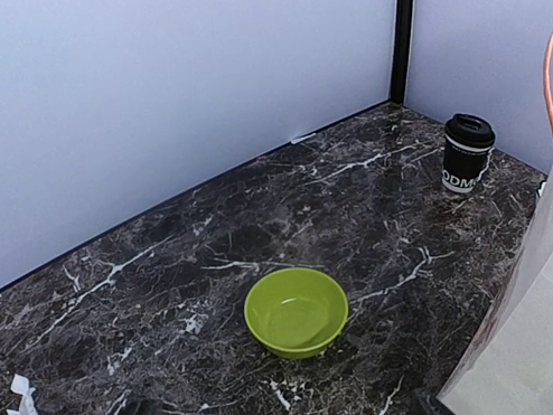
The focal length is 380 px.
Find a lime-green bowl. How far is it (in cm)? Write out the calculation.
Position in the image: (297, 305)
Endpoints: (263, 343), (329, 276)
Apparent size = sqrt((329 - 263)^2 + (343 - 276)^2) = 94 px
Real size: about 10.8 cm
Distance = focal length * real size / apparent size = 380 * 10.8 / 94 = 43.7 cm
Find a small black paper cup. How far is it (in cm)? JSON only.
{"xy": [468, 132], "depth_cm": 54.9}
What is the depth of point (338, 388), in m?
0.382
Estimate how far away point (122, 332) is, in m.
0.450
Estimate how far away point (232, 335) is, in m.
0.444
